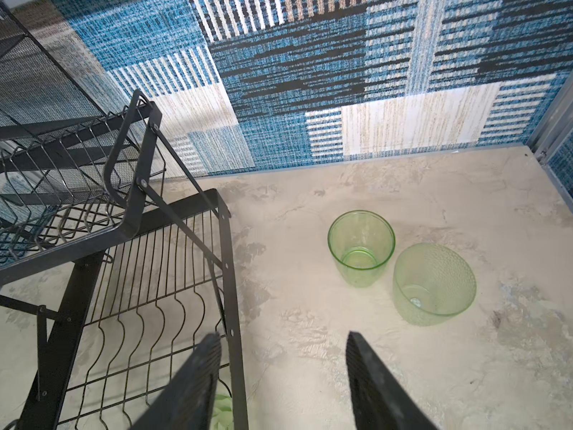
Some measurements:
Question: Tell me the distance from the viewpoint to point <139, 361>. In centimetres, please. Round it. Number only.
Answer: 37

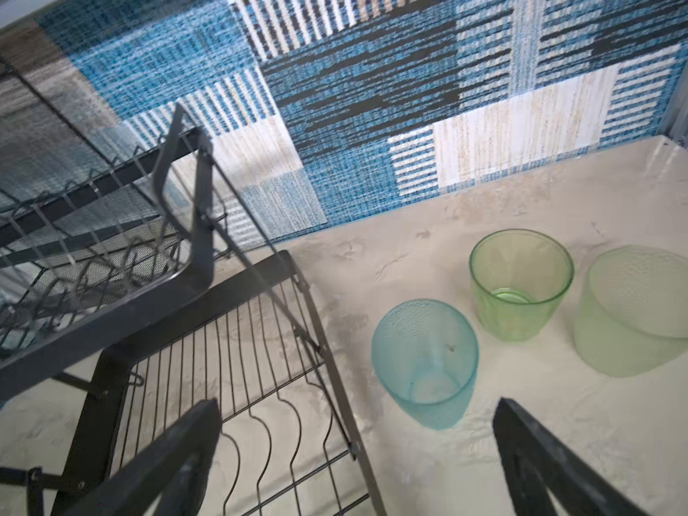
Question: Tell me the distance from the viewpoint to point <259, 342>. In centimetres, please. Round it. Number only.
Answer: 41

